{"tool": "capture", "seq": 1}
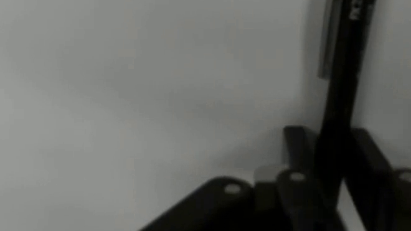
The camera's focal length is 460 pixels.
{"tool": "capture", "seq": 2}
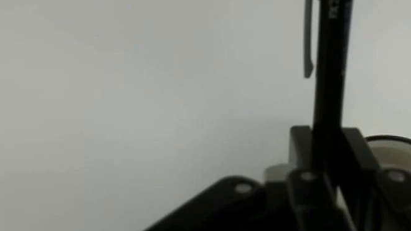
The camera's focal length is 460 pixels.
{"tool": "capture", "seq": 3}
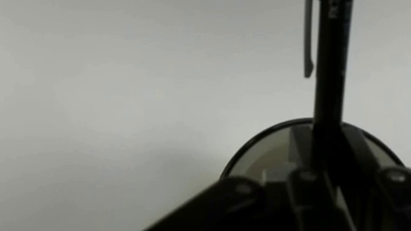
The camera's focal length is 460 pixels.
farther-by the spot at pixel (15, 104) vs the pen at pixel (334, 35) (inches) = 5.2
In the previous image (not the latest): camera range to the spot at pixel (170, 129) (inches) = 15.1
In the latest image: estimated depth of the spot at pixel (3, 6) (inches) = 12.0
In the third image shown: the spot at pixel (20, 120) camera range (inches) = 11.2
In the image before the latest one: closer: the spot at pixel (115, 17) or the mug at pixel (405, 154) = mug at pixel (405, 154)
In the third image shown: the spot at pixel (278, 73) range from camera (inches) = 11.9
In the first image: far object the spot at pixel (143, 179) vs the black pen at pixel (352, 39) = spot at pixel (143, 179)
